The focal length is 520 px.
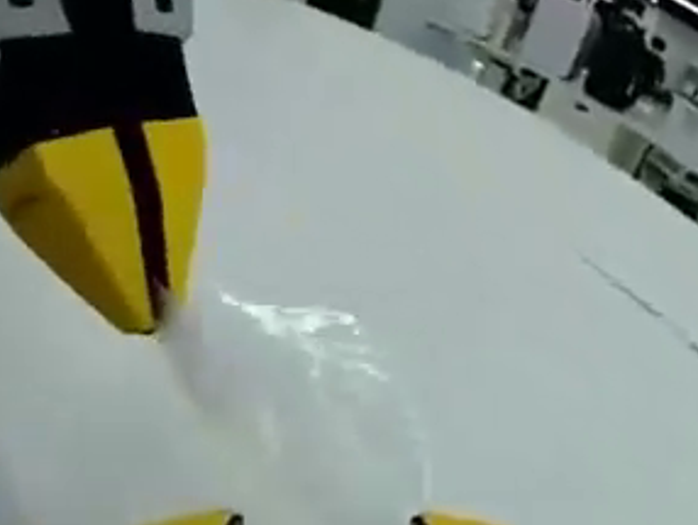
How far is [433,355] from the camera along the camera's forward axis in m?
0.321

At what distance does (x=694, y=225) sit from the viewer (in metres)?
0.897

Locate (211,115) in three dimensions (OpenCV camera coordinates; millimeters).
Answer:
(-145, -155, 511)

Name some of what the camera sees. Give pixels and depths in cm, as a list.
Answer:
- white counter [564, 374]: 34.9 cm

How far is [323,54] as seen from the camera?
2.966 ft

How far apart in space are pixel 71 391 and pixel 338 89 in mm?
627

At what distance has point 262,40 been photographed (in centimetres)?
86.0

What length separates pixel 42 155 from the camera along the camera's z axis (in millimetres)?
82

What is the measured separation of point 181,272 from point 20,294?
192 mm

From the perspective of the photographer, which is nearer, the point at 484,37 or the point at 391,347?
the point at 391,347

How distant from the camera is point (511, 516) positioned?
23.5cm

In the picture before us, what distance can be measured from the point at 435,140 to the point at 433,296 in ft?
1.200

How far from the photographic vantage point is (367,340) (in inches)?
12.29

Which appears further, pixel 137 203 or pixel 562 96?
pixel 562 96

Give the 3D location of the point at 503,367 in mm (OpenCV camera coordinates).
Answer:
(106, 72, 334)

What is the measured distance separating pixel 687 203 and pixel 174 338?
13.851 ft

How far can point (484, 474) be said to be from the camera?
0.832ft

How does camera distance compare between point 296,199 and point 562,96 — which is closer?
point 296,199
